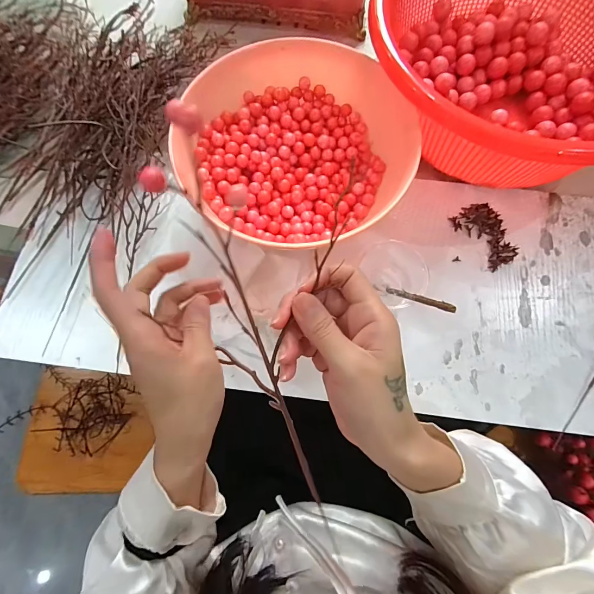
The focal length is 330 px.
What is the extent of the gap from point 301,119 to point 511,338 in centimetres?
34.2

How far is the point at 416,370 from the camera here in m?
0.346

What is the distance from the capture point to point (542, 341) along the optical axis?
0.351 meters

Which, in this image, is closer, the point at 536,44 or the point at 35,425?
the point at 536,44

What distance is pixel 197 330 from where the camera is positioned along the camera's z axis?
234mm

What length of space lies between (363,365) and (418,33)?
459 mm

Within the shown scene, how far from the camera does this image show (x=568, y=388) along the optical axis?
33.6 cm

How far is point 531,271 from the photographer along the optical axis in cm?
37.3

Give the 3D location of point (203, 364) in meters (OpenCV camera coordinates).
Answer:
(-0.060, 0.044, 0.213)

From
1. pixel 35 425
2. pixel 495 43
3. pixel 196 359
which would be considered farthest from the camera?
pixel 35 425

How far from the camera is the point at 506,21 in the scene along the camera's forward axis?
400 mm

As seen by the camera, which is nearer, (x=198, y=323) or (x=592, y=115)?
(x=198, y=323)

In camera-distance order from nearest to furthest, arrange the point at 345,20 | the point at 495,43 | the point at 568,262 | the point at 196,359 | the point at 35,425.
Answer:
the point at 196,359
the point at 568,262
the point at 495,43
the point at 345,20
the point at 35,425

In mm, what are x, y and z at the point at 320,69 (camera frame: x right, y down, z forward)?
(27, -259, 375)

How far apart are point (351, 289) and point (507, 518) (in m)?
0.181

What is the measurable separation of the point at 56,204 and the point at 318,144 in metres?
0.320

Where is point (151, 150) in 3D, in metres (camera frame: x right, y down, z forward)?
(-0.172, -0.172, 0.389)

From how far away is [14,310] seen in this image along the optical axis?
37.1 cm

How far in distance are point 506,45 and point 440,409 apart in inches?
17.95

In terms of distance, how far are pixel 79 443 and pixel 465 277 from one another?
0.660 meters

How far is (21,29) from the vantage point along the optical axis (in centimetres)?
44.7

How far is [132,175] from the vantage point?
377 mm
